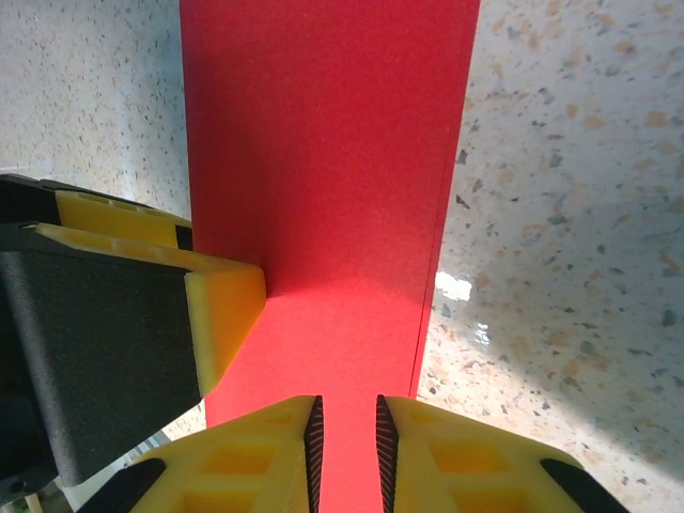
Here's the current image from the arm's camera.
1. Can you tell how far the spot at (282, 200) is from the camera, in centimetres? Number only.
13.1
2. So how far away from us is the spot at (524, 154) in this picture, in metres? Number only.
0.085
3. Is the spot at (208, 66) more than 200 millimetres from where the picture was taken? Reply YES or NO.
NO
